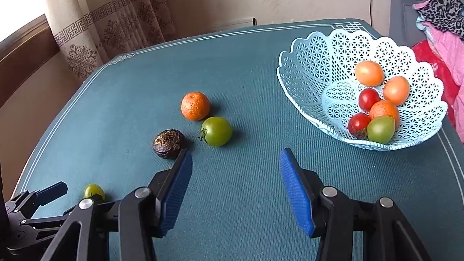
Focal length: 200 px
> To back away from the green fruit seen at [380, 130], should the gripper move toward the right or left side of the image?
left
> Suppose the camera faces due south. Is the green fruit seen at [380, 130] on the west or east side of the green tomato seen at [216, 131]?
west
> Moving the basket seen at [316, 78] away from the photo's centre by pulling: which side is the puller on, left or right?
right
> Is there more horizontal room between the basket seen at [316, 78] and the left edge of the photo than between it and the right edge?
yes
